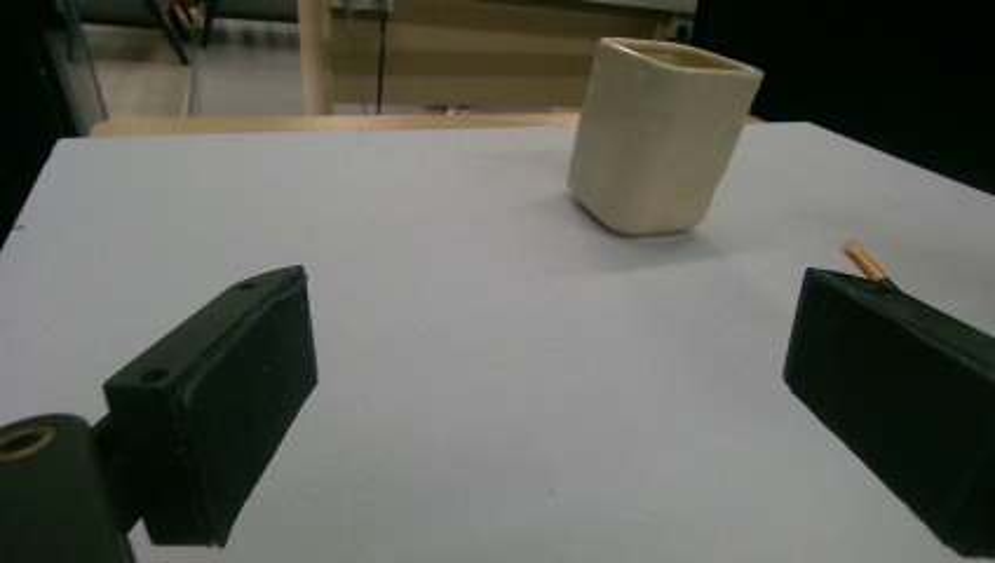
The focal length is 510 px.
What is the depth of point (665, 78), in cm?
27.6
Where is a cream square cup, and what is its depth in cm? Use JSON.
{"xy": [667, 97], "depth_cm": 28.0}
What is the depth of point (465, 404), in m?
0.206
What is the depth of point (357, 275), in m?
0.266
